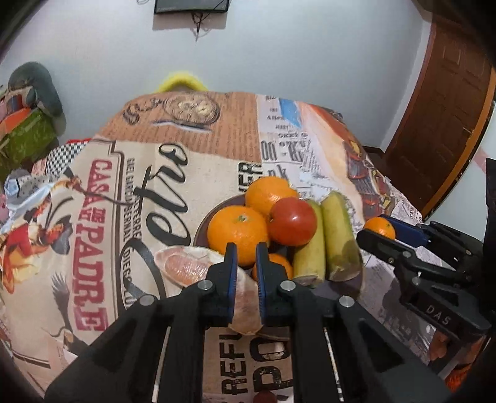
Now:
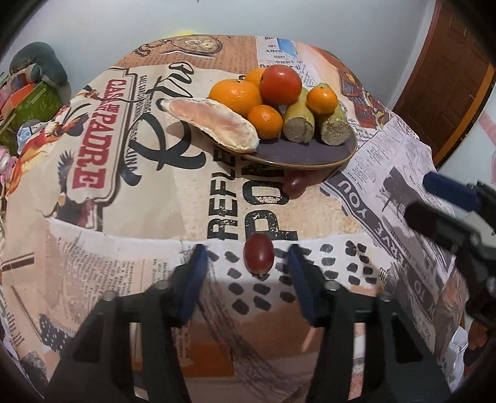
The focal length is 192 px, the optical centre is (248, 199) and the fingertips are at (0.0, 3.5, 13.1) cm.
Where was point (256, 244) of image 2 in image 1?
[264, 399]
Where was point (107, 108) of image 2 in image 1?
[92, 215]
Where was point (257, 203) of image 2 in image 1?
[263, 360]
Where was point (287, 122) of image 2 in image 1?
[296, 278]
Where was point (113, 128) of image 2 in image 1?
[102, 250]
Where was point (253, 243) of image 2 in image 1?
[260, 398]
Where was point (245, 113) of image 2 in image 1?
[251, 266]
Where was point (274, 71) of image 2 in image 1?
[285, 214]
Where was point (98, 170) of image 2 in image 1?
[98, 309]
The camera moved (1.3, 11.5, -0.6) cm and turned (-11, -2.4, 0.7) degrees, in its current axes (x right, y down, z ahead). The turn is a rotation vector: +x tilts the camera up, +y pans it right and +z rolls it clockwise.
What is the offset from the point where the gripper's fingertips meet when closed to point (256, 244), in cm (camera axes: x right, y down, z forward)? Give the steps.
In image 1: (264, 399)
Lens distortion: too large to triangulate
Depth by eye ≈ 12.3 cm
Right of the camera = (x − centre x) × depth ÷ focal length = (256 − 248) × 12.3 ÷ 192 = 0.5 cm
Down from the camera = (y − centre y) × depth ÷ focal length = (244 − 199) × 12.3 ÷ 192 = 2.9 cm
From the fingertips = (right, down, depth) − fingertips = (0.5, 2.9, 12.3) − (0.0, 3.5, 13.1) = (0.5, -0.6, -0.8) cm
Would closing now pinch that exact spot? yes
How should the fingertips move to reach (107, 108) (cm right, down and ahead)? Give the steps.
In image 1: (92, 215)
Lens distortion: too large to triangulate
Depth by eye ≈ 18.8 cm
Right of the camera ≈ -19.6 cm
Down from the camera ≈ -12.7 cm
From the fingertips = (right, down, depth) − fingertips = (-19.6, -12.7, 18.8) − (0.0, 3.5, 13.1) = (-19.6, -16.2, 5.7) cm
Would closing now pinch that exact spot? no
